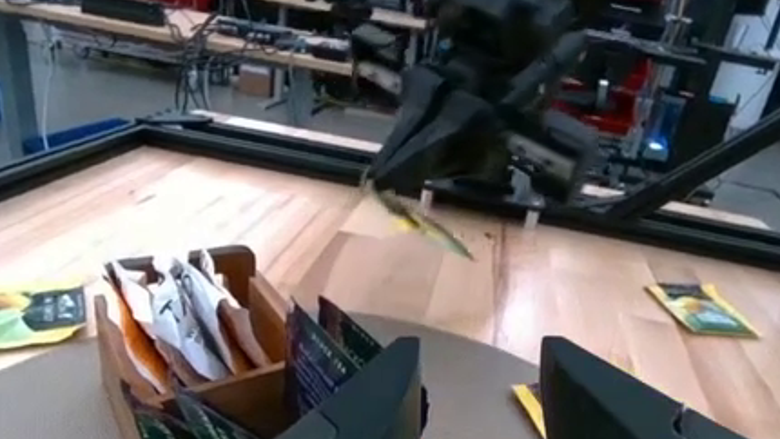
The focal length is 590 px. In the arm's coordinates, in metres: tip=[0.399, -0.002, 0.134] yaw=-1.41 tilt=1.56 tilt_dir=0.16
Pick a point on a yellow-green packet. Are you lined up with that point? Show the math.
Yellow-green packet: at (697, 305)
Spot straight below the gripper: below the picture
Offset right in the picture: about 0.228 m
Offset up in the picture: about 0.334 m
Picture right, in the arm's axes = (cos(yaw), sin(yaw)) = (cos(-1.41), sin(-1.41)) = (0.160, -0.987)
Picture up, in the arm's axes = (-sin(yaw), cos(yaw)) = (0.987, 0.160)
Move = offset right * picture right + offset up * picture up = 0.228 * (0.160, -0.987) + 0.334 * (0.987, 0.160) = (0.366, -0.172) m
New position = tip + move = (0.399, -0.002) + (0.366, -0.172) = (0.765, -0.174) m
Length of the move = sqrt(0.366^2 + (-0.172)^2) = 0.404 m
Lined up (within 0.02 m)? 0.404 >= 0.02, so no
